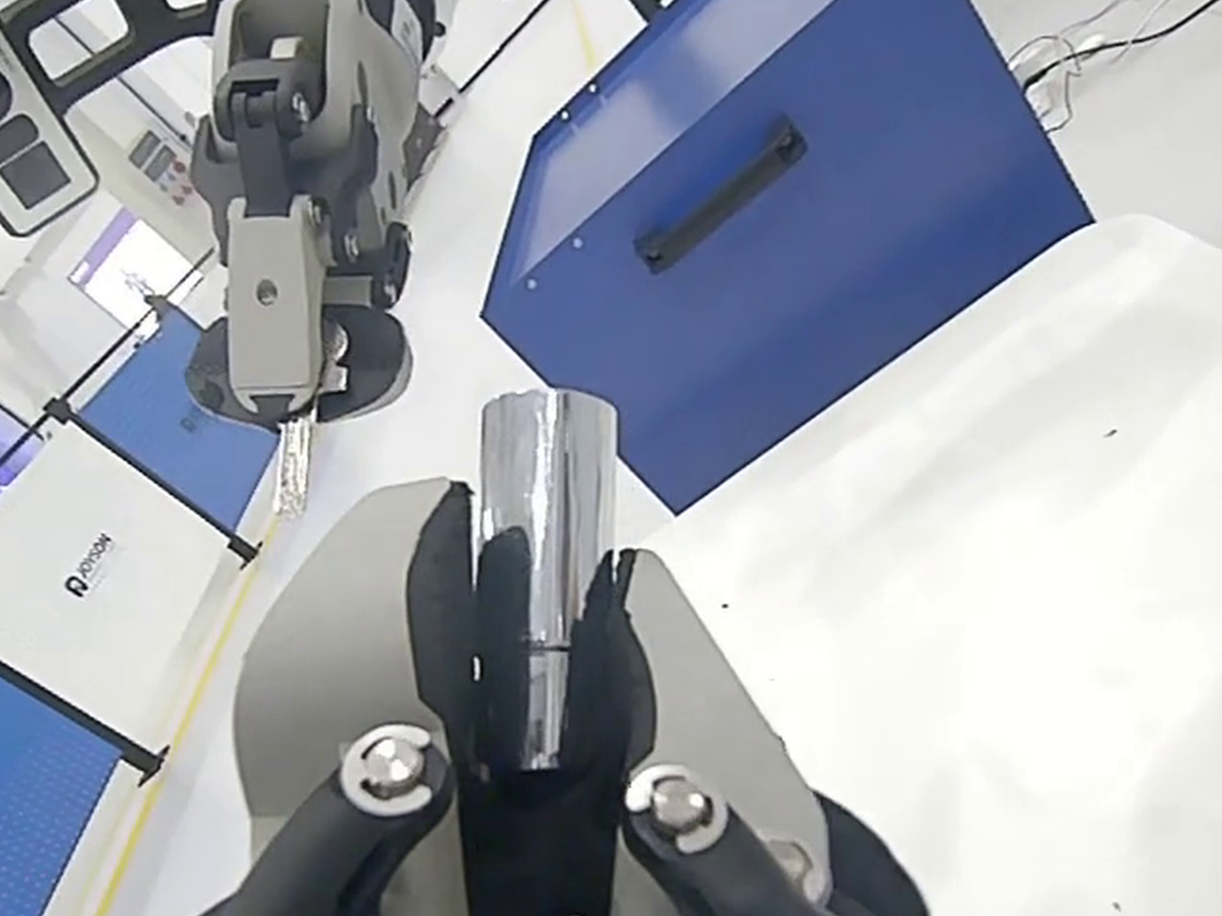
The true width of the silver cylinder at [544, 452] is 16 mm.
